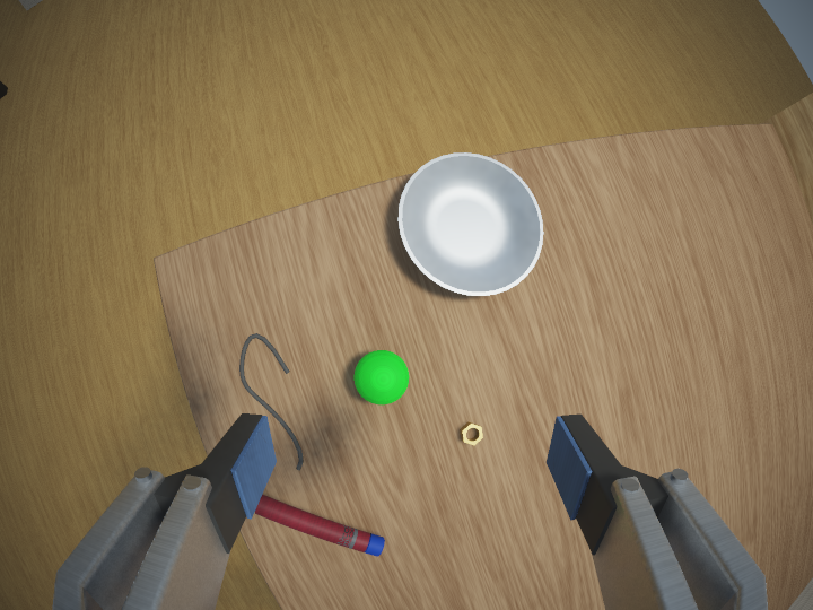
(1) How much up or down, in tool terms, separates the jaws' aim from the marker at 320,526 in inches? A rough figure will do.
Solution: down: 7
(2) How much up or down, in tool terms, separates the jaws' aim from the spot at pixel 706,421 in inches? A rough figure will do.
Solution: down: 6
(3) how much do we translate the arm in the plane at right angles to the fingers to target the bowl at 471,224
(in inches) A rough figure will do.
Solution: right: 2 / up: 2
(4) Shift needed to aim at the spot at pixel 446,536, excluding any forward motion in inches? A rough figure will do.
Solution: right: 1 / down: 8
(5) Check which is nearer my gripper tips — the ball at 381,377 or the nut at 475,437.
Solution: ball
